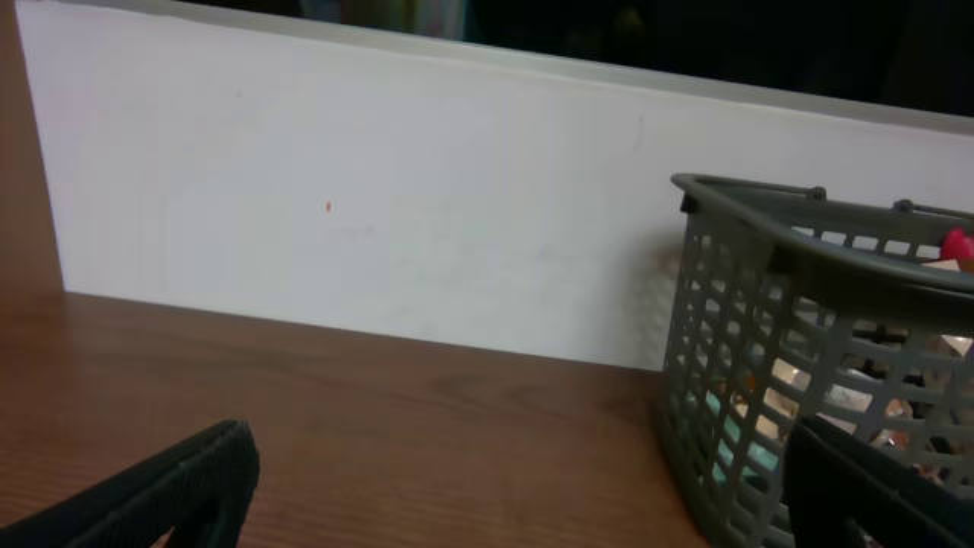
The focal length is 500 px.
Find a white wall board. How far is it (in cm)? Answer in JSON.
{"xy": [492, 241], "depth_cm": 63.1}
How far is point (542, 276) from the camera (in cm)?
64.6
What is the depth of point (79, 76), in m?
0.582
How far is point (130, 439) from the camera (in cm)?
43.8
